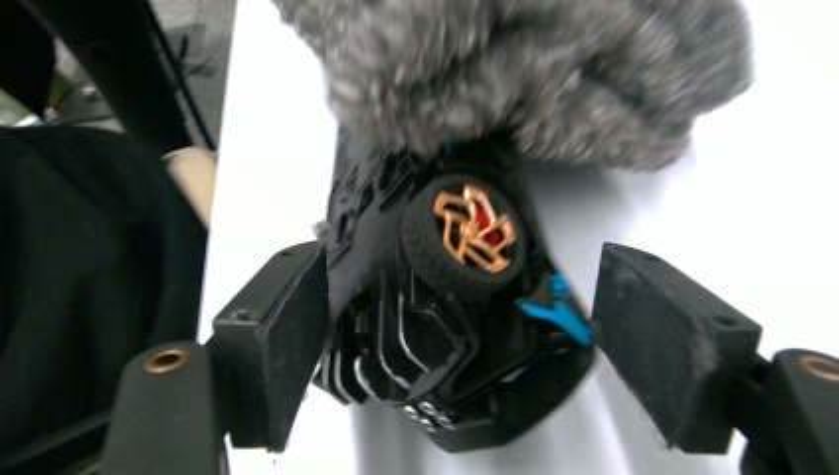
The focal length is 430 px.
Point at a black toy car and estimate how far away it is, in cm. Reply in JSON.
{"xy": [458, 345], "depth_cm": 7.2}
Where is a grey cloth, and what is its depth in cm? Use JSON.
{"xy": [529, 62], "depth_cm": 9.5}
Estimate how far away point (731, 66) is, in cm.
11.2
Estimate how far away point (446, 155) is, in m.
0.10
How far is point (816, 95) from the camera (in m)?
0.16
